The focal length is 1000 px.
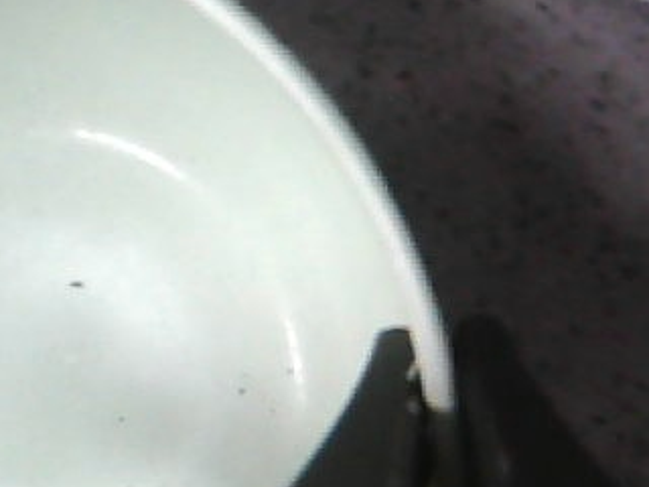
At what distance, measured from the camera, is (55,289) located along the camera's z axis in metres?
0.16

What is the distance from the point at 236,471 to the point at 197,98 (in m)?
0.06

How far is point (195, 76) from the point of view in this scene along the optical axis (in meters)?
0.13

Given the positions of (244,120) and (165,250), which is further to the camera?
(165,250)

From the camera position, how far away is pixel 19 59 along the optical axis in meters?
0.14

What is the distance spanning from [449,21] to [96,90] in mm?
63

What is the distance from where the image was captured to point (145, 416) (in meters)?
0.16

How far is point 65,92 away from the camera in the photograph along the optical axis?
0.15m

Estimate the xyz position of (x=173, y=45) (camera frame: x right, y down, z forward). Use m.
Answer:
(-0.020, -0.026, 0.132)

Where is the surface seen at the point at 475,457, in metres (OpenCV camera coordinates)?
(0.013, 0.018, 0.089)

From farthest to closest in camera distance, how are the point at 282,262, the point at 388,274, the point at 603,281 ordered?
1. the point at 603,281
2. the point at 282,262
3. the point at 388,274

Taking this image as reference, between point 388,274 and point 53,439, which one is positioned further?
point 53,439

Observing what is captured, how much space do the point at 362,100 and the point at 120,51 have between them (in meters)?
0.05

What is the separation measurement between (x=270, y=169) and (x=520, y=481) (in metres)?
0.07

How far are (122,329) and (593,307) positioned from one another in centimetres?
7.7

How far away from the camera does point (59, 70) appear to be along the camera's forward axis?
0.467 ft

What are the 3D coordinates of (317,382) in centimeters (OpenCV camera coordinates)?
(-0.1, 2.0, 14.8)

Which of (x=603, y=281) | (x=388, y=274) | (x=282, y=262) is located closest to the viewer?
(x=388, y=274)

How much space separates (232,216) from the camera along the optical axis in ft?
0.49

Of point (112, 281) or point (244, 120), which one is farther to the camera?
point (112, 281)

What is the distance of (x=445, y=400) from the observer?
0.325ft

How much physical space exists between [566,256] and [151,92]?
7.5cm

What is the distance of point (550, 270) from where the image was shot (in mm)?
171
